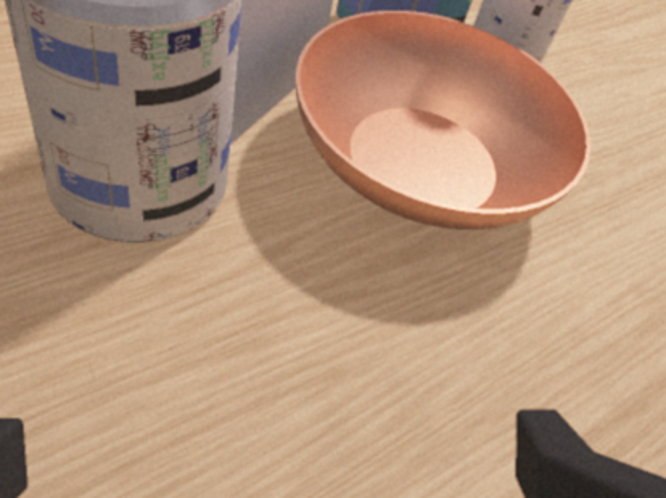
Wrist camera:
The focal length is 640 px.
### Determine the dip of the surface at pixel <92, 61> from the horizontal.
90°.

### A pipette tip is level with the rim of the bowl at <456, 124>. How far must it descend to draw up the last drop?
4.0 centimeters.

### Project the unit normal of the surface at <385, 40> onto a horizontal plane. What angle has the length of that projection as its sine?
62°.

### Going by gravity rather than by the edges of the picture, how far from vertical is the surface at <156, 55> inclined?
0°.

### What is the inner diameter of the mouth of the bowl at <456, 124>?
13.8 centimeters.

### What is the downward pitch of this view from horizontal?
51°.

